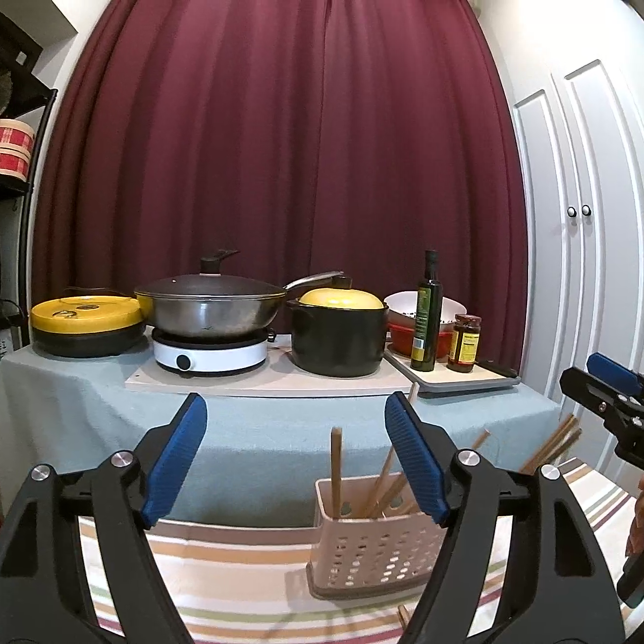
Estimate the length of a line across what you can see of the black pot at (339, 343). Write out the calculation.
True size ≈ 20.2 cm
Edges: (292, 337), (384, 343)
Apparent size = sqrt((384 - 292)^2 + (343 - 337)^2) = 92 px
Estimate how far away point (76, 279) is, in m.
0.84
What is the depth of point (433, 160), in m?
0.89
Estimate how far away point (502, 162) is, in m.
0.77
